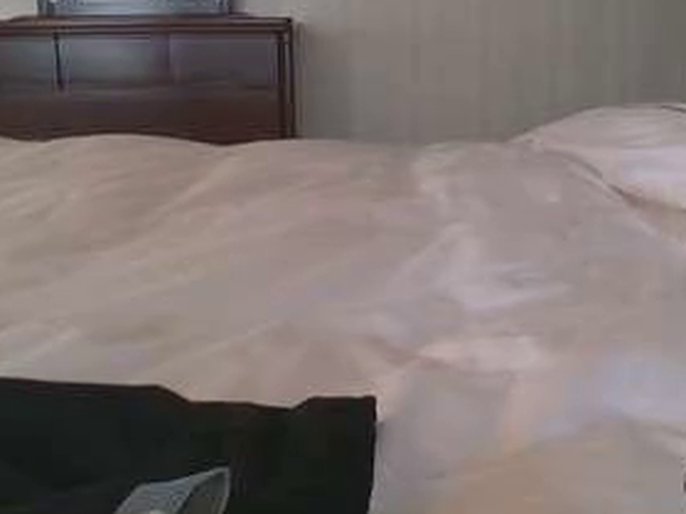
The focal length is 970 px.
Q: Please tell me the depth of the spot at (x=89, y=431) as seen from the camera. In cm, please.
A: Approximately 37.4 cm
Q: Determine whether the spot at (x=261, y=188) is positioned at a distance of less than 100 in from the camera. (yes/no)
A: Yes
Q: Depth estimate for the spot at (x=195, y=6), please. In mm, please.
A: Approximately 3639 mm
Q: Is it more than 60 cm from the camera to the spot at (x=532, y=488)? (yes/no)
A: No
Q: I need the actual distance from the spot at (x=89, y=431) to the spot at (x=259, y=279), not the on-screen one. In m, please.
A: Approximately 0.344 m
